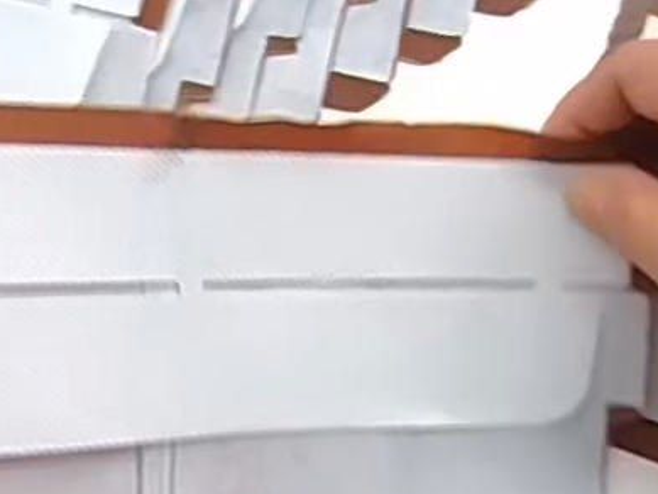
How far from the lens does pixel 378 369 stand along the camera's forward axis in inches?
10.72

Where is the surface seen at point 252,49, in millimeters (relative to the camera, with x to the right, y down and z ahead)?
(-21, -53, 290)

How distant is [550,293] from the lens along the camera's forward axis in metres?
0.276

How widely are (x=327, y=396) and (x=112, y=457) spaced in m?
0.056

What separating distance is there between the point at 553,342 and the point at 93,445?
4.78 inches

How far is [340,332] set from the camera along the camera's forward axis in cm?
26.8

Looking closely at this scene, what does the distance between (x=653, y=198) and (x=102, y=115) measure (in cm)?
12.9

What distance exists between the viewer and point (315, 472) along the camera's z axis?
0.267 m

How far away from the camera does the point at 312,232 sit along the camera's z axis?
0.263 metres

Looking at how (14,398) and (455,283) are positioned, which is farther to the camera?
(455,283)

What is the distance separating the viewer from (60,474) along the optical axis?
0.821ft

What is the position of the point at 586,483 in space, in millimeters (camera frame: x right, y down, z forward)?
(69, 64, 280)

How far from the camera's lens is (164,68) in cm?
28.4

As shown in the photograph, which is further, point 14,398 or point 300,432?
point 300,432

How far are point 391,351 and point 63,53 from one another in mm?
117

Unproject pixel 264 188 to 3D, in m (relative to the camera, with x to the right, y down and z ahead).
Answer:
(-0.016, -0.014, 0.257)

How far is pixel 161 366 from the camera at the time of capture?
25.3 cm

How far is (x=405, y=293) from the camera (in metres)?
0.272

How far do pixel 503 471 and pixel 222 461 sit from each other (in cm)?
7.6
